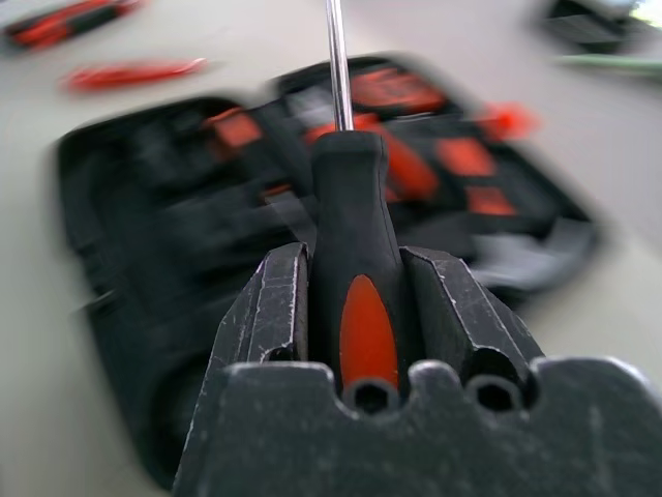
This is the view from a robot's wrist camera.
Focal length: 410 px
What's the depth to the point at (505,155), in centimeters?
28.0
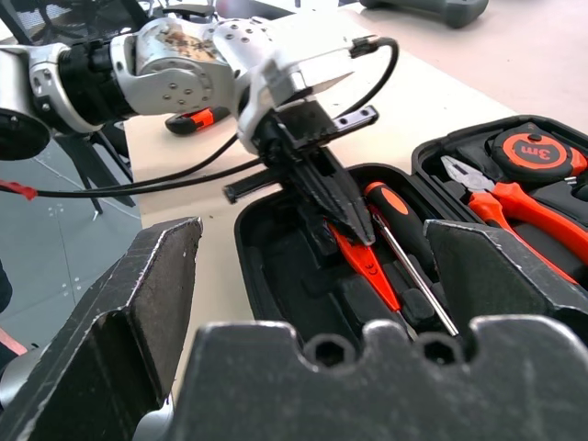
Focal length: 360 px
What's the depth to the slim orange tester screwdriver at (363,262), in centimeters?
23.0
